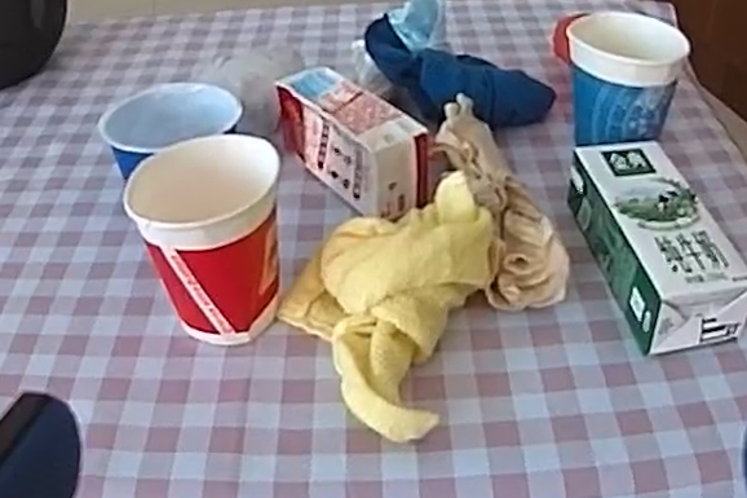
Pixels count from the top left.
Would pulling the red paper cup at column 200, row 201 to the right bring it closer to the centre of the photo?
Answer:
yes
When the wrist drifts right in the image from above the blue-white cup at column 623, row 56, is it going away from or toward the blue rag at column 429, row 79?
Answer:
away from
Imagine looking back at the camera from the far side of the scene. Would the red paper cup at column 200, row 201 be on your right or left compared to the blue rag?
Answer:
right
